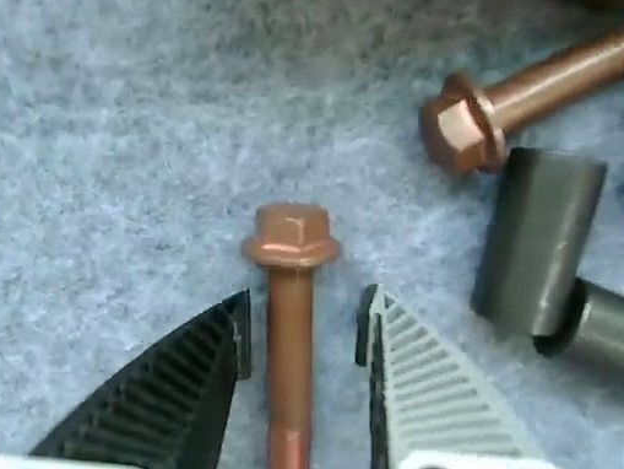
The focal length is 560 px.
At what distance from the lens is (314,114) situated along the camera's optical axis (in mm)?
110

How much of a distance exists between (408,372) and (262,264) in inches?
1.26

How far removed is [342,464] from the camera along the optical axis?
0.125 meters

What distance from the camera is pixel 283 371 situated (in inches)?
4.34

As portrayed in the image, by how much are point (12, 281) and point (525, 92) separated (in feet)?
0.355

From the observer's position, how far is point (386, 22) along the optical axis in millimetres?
107

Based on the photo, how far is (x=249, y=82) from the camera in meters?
0.109

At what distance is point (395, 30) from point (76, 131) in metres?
0.067

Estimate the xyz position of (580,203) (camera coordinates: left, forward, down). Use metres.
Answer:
(-0.047, 0.102, -0.006)

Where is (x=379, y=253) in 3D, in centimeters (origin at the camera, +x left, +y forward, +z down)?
(-1.4, 11.6, 0.4)

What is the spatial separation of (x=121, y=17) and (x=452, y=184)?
7.3 cm

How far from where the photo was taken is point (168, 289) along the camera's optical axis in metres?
0.116

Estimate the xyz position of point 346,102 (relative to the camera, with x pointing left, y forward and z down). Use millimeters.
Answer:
(-7, 110, -26)

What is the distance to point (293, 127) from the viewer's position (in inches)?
4.35

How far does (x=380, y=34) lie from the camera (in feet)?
0.353

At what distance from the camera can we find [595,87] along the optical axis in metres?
0.104

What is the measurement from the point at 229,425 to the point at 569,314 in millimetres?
73
